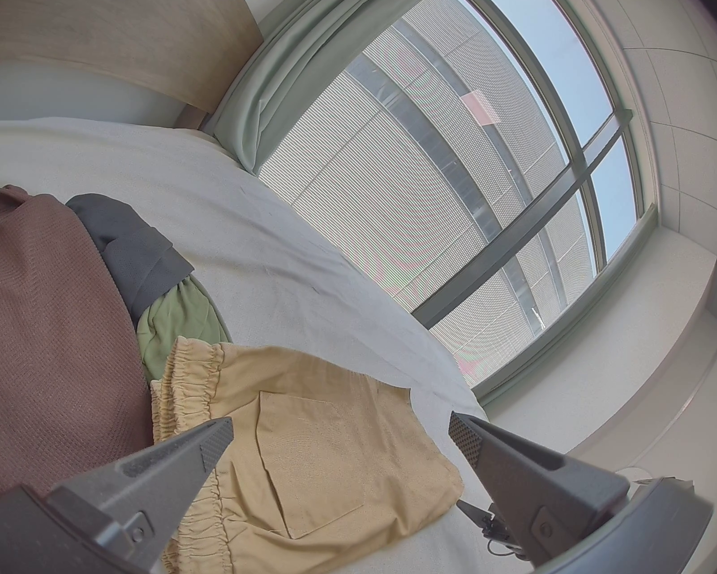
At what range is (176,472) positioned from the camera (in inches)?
1.62

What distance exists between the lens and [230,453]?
0.12 m

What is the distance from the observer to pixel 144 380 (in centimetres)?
11.9

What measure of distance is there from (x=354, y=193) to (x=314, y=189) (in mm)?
198

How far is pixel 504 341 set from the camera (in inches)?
68.56

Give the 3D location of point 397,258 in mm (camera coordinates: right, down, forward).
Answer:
(229, -165, 1344)

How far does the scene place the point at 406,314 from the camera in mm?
1266

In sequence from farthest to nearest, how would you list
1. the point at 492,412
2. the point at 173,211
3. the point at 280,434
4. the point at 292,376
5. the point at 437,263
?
the point at 492,412, the point at 437,263, the point at 173,211, the point at 292,376, the point at 280,434

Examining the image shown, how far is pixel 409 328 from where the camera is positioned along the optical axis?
3.506 feet

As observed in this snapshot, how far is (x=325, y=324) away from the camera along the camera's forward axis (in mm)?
451

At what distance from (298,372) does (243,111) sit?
38.43 inches

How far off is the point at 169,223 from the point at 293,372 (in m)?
0.28

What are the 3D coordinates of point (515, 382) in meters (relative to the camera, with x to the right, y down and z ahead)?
(1.369, 0.789, 1.704)

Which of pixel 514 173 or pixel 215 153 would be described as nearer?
pixel 215 153

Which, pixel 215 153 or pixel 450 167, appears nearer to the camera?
pixel 215 153

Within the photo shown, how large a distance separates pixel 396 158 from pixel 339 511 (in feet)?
4.22

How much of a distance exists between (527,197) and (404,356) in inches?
56.17

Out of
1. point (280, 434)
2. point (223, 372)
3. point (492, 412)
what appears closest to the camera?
point (223, 372)

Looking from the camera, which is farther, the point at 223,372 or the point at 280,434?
the point at 280,434

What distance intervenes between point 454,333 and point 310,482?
1.64 metres

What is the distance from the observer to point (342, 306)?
59.6 cm

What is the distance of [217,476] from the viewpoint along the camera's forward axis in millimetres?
98

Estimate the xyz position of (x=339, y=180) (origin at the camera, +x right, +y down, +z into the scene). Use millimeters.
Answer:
(-87, -530, 1102)
